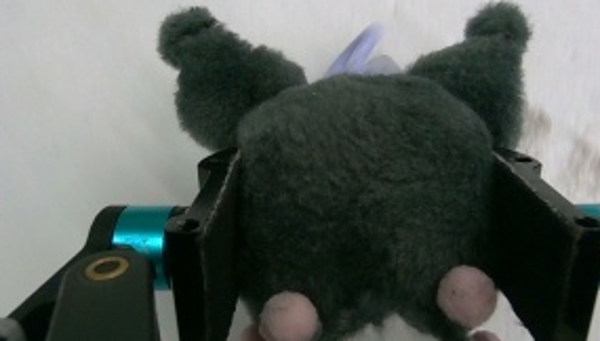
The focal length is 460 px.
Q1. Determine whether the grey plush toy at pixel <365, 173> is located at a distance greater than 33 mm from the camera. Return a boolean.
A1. true

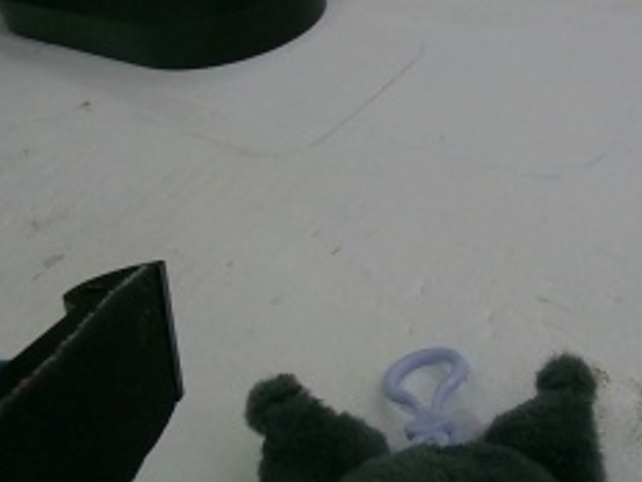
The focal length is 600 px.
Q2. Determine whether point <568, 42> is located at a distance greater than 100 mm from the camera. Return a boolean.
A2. true

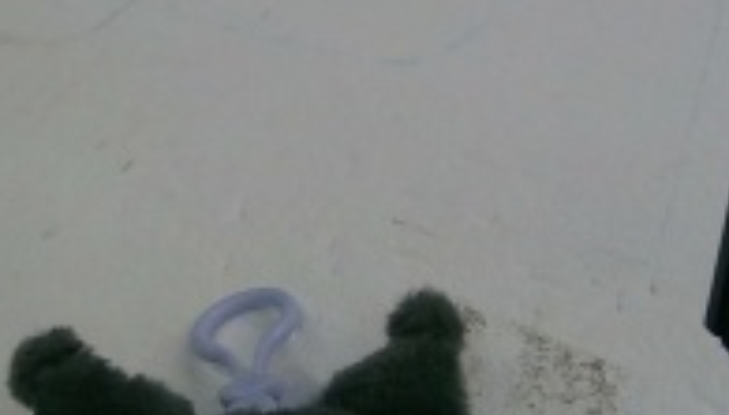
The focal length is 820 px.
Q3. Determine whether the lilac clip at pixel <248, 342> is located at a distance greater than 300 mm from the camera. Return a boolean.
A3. false

